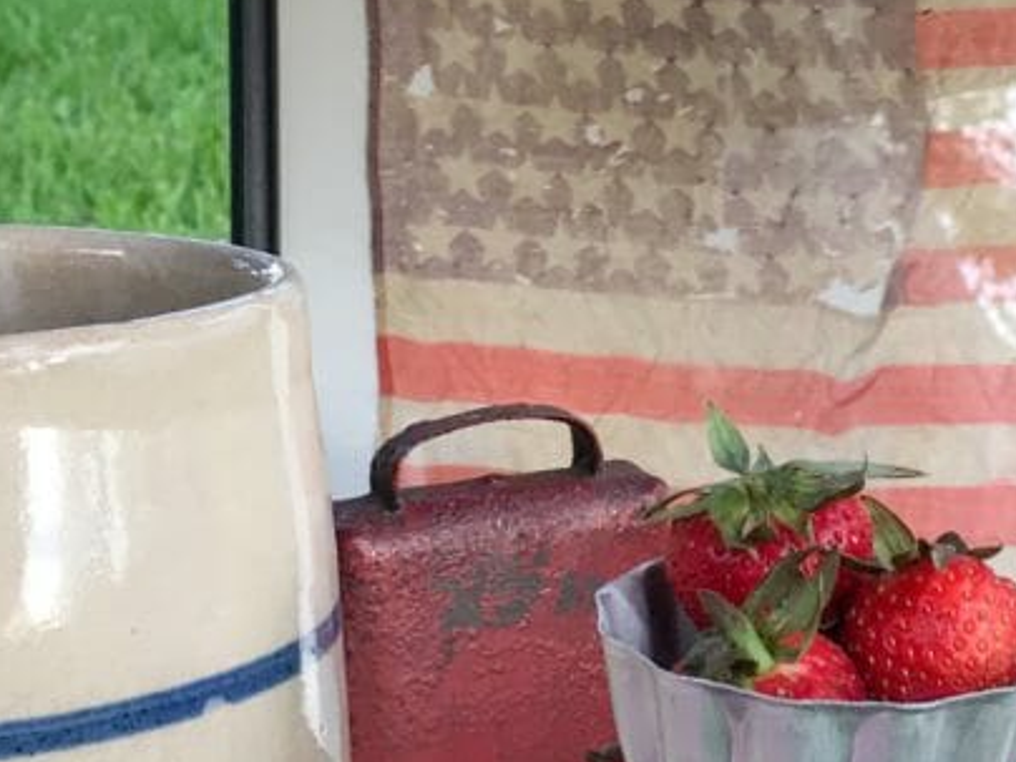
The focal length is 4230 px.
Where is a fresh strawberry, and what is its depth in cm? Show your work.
Position in the image: (760, 516)
Edges: (667, 544), (863, 489)
Size in pixels = √((863 - 667)² + (544 - 489)²) = 204 px
Actual size ≈ 3.9 cm
Depth = focal length × actual size / size in pixels = 4230 × 3.9 / 204 = 80.9 cm
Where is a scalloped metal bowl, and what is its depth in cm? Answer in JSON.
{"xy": [811, 750], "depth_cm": 76.2}
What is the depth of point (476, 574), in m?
0.96
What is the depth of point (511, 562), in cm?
96.1
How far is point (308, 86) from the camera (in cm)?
111.1
